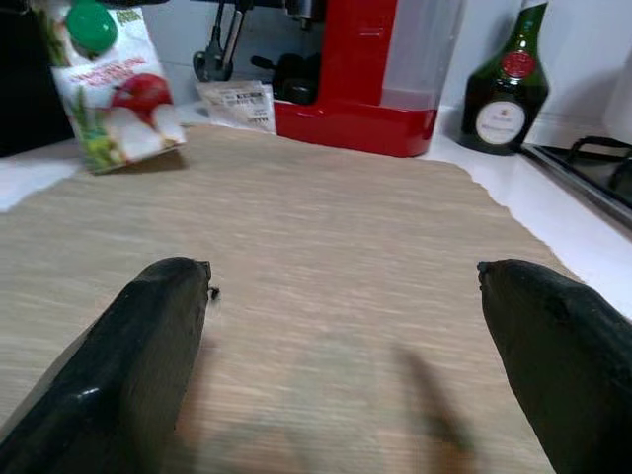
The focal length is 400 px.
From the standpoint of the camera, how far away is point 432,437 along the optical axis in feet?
0.408

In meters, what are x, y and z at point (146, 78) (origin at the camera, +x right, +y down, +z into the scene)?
(-0.111, -0.104, 0.265)

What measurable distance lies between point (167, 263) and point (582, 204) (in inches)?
16.15

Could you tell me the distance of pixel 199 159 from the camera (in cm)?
34.6

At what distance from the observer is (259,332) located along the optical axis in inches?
6.23

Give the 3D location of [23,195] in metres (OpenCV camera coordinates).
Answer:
(-0.179, -0.024, 0.247)

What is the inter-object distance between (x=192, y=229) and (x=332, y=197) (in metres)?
0.117

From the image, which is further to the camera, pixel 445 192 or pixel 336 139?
pixel 336 139

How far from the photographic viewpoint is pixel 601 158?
51.6cm

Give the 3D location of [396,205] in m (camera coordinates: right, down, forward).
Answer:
(0.065, -0.022, 0.307)

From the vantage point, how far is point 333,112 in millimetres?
432

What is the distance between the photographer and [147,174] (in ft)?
0.980

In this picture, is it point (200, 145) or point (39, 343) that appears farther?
point (200, 145)

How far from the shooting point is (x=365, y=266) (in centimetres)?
21.7

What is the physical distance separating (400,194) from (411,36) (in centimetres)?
17.6

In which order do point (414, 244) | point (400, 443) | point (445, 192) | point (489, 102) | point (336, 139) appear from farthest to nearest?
point (489, 102) > point (336, 139) > point (445, 192) > point (414, 244) > point (400, 443)

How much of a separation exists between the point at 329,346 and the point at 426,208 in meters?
0.186

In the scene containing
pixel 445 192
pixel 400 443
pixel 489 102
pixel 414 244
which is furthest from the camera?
pixel 489 102

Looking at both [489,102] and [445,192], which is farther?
[489,102]

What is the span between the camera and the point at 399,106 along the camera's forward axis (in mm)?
423

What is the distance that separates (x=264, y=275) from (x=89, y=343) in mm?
135

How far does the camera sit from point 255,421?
0.405 feet

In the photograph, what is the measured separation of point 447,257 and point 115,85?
0.786 ft
